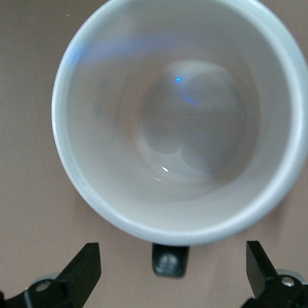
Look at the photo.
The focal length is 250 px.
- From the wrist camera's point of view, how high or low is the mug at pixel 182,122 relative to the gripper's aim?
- 8.1 centimeters up
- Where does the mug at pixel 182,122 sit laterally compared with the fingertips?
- 0.6 centimeters right
